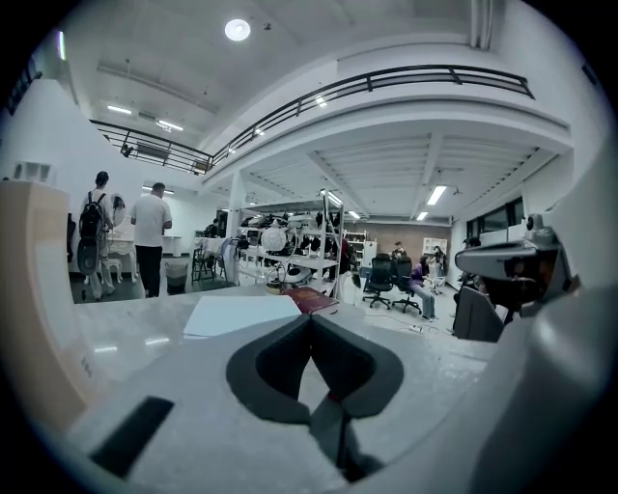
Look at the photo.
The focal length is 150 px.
Let me check the distance from the surface at (381, 263) to the white box at (241, 314). (Unit: m) Roughly is fine. 3.5 meters
What's the camera depth reading for the white box at (241, 314) (m)? Roughly is fine. 0.4 meters
What depth does the camera see the red book at (312, 298) at (m)? Roughly is fine. 0.6 meters
For this image, determine the depth of the surface at (264, 301). (Unit: m) Roughly is fine. 0.5 meters
